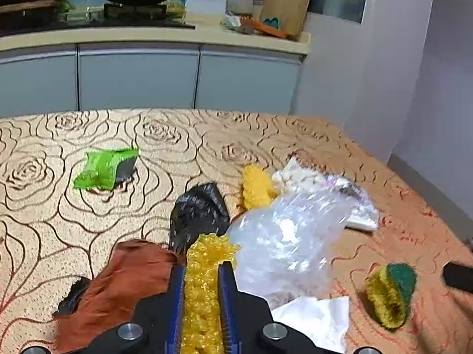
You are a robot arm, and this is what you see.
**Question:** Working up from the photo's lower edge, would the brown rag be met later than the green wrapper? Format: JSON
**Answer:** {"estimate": "no"}

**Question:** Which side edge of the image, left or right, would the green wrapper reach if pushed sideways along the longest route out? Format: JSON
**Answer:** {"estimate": "right"}

